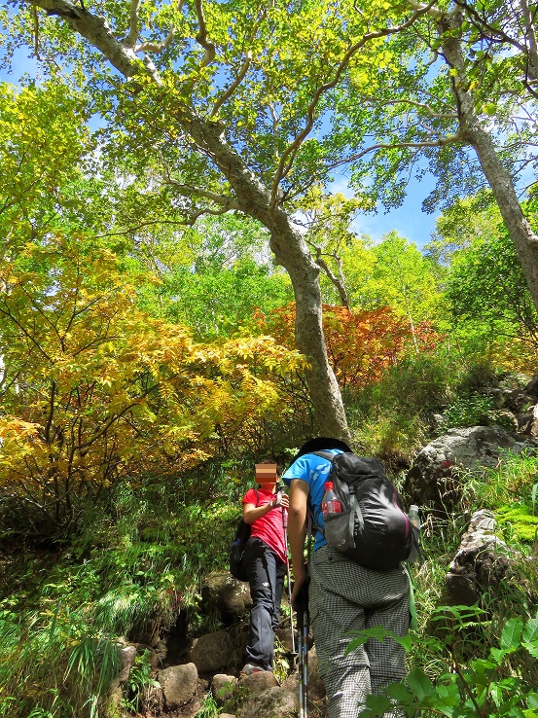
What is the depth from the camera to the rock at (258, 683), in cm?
284.8
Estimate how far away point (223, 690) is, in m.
2.95
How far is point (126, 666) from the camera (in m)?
3.09
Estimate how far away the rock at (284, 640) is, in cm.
354.9
